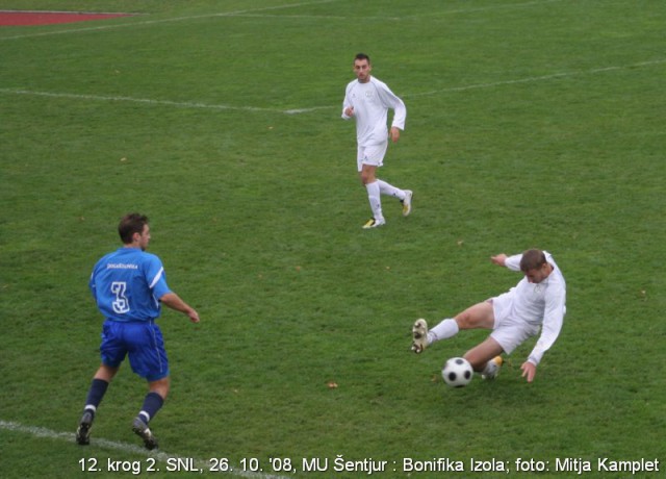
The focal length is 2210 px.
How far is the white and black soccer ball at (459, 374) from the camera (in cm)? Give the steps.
Edge pixels: (441, 372), (473, 372)
Physical size ≈ 29.1 cm
Size in the image = 473 − 441 = 32 px
Depth = focal length × physical size ÷ size in the image = 2210 × 29.1 ÷ 32 = 2009.7 cm
